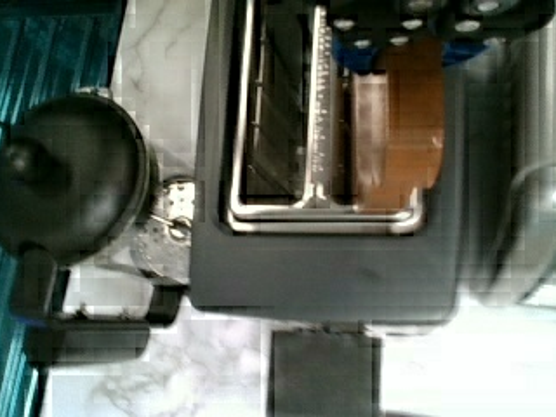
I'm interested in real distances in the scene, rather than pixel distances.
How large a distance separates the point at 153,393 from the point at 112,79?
0.305m

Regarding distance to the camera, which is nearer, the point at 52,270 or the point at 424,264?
the point at 424,264

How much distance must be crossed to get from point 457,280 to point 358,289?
1.75 inches

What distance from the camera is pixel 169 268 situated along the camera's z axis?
1.335 feet

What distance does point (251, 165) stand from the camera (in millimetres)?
297

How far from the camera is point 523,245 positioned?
0.241 meters

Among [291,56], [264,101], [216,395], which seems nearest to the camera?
[264,101]

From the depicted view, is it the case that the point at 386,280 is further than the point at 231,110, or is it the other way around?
the point at 231,110

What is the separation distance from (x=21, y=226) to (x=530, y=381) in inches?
13.79

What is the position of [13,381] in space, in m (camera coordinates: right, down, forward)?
(-0.242, 0.158, 0.499)

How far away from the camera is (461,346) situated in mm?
401

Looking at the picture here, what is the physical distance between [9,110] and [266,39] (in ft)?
1.247

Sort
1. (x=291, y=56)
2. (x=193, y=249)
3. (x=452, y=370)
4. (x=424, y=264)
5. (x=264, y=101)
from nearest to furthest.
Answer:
(x=424, y=264)
(x=193, y=249)
(x=264, y=101)
(x=291, y=56)
(x=452, y=370)

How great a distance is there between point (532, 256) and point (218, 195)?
0.156m

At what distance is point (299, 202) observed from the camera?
0.267 meters

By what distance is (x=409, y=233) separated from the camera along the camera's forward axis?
24.8 cm

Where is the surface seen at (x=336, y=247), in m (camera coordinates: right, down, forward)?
(0.028, 0.019, 0.256)

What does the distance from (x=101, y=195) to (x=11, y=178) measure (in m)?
0.043

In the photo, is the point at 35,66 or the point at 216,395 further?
the point at 35,66

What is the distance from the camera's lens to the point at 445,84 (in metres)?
0.256

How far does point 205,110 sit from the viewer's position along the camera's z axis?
0.291 metres

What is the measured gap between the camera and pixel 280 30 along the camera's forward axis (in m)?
0.334

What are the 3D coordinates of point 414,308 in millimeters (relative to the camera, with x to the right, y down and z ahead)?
(61, 45, 240)
